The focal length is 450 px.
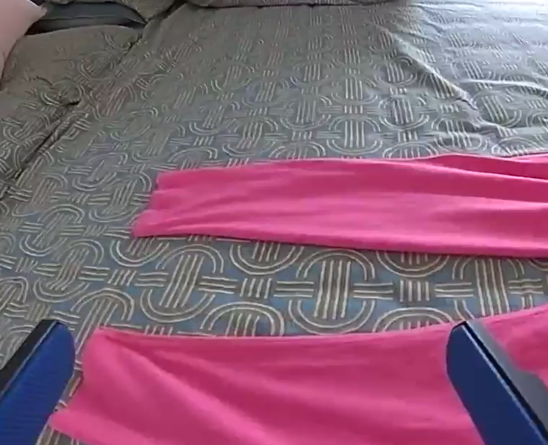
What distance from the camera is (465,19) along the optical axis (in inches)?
30.23

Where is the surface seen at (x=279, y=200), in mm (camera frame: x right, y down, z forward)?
(5, -22, 455)

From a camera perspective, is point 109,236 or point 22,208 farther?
point 22,208

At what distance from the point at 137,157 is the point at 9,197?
0.643 feet

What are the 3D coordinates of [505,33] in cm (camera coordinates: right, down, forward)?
(44.3, -35.2, 70.3)

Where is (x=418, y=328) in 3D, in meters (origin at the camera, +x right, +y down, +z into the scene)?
(0.107, 0.079, 0.310)

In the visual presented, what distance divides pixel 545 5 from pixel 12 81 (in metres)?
1.175

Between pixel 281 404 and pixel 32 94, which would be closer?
pixel 281 404

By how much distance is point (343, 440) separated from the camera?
0.856 feet

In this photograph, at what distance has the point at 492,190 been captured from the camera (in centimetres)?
40.4

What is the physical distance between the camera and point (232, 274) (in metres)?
0.399

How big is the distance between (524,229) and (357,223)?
0.523 feet

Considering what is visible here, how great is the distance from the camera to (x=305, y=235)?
406 mm

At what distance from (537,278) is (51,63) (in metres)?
0.892

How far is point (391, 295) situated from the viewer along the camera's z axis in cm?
35.4

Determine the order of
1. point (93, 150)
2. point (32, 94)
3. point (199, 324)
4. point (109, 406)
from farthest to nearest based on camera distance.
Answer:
point (32, 94)
point (93, 150)
point (199, 324)
point (109, 406)

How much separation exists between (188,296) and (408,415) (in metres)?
0.213

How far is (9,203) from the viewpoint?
53.7cm

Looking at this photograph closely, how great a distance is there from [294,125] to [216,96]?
16.5 centimetres

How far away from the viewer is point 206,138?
0.592 m

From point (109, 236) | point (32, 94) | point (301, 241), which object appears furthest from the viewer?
point (32, 94)

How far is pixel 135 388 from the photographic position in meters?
0.310

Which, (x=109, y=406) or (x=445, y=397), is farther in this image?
(x=109, y=406)
